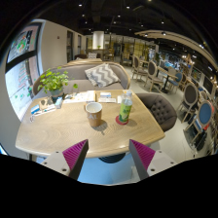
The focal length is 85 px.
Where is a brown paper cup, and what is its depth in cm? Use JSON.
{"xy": [93, 114], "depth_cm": 42.7}
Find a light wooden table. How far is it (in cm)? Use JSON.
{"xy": [68, 130], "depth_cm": 46.2}
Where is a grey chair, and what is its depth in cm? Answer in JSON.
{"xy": [158, 109], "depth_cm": 96.5}
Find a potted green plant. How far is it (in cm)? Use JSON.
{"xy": [54, 82], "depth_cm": 56.4}
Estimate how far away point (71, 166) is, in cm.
6.7
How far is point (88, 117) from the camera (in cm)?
45.9
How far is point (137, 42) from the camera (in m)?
4.65
